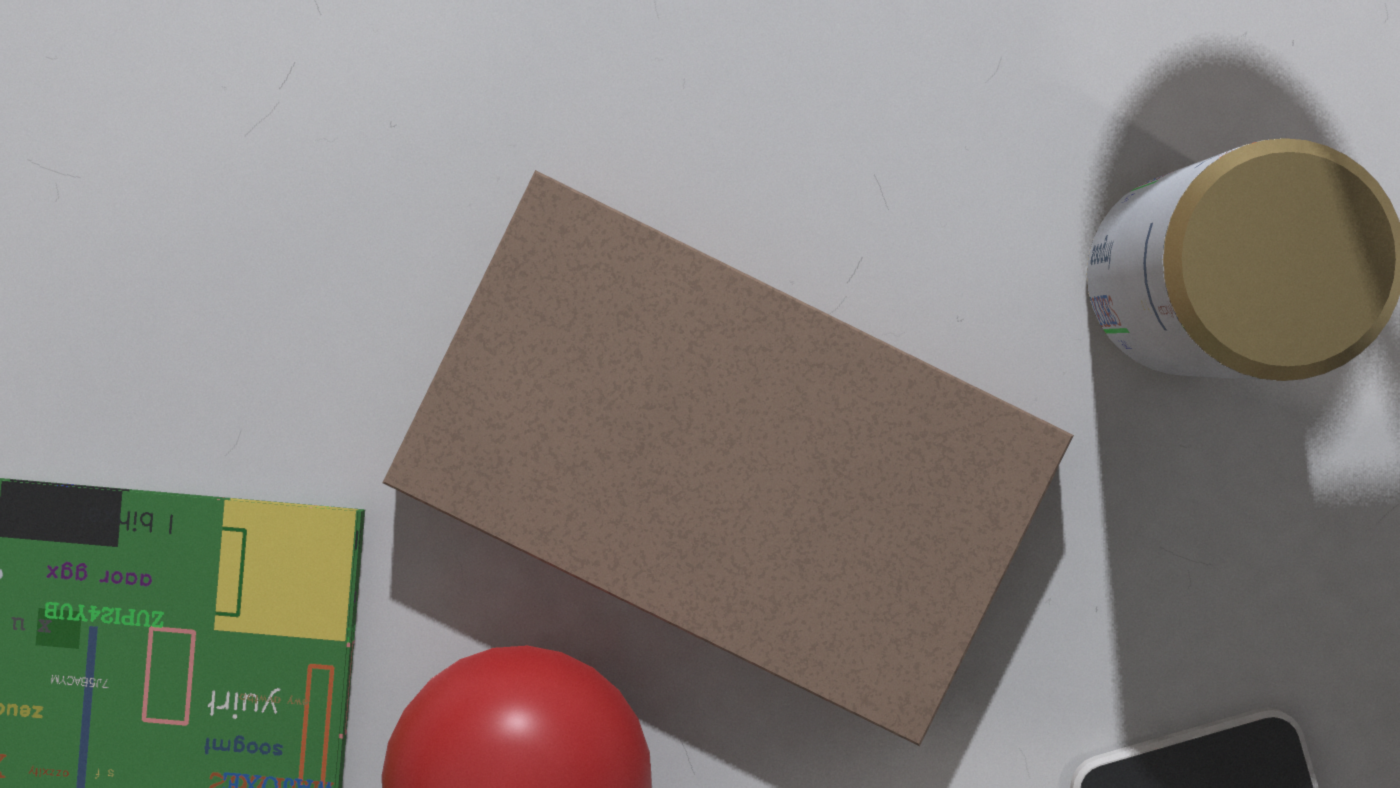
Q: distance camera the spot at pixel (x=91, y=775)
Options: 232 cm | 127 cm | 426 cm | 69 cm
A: 69 cm
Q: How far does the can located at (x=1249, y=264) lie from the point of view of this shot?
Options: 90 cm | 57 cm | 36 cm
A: 57 cm
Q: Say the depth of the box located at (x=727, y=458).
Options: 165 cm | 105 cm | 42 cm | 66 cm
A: 66 cm
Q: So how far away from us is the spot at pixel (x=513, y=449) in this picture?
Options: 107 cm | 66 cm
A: 66 cm
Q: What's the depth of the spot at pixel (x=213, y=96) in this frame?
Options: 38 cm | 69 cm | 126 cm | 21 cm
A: 69 cm
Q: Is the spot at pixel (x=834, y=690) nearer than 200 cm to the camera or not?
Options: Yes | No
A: Yes
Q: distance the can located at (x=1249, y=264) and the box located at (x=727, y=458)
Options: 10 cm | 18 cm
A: 18 cm
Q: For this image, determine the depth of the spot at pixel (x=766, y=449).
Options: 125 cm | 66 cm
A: 66 cm
